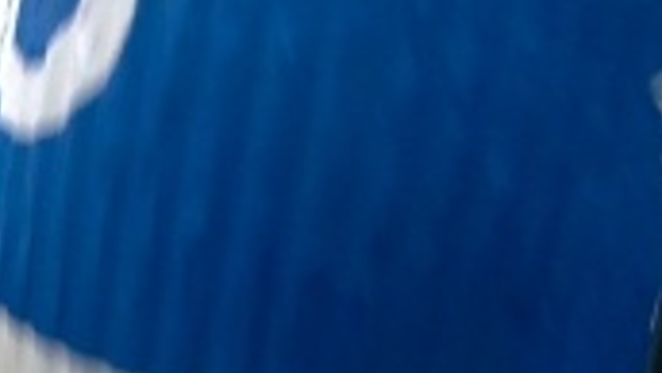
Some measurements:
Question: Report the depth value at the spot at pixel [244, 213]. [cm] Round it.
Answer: That's 6 centimetres.

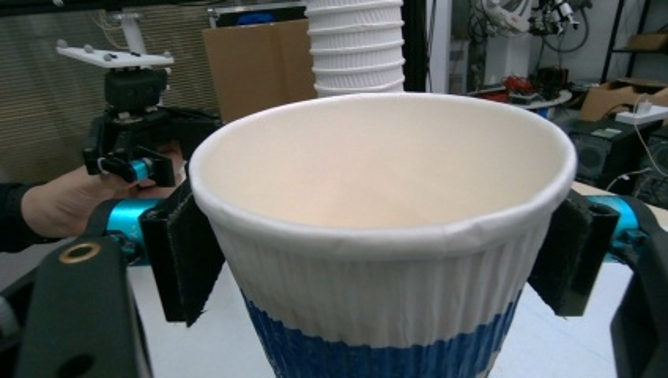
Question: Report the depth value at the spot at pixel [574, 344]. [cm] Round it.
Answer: That's 24 centimetres.

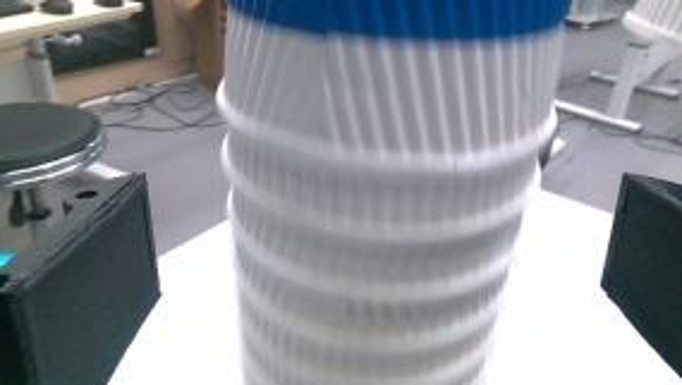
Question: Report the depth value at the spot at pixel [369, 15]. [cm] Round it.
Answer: That's 8 centimetres.

